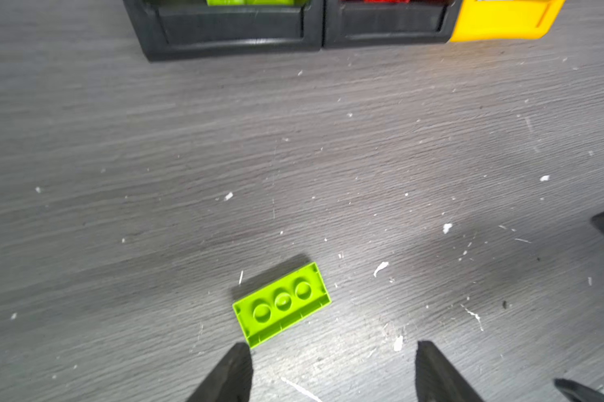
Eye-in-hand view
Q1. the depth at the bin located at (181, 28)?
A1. The depth is 172 millimeters.

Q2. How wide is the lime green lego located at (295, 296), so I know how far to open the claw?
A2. 32 millimeters wide.

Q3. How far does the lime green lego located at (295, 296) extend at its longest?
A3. around 64 millimeters

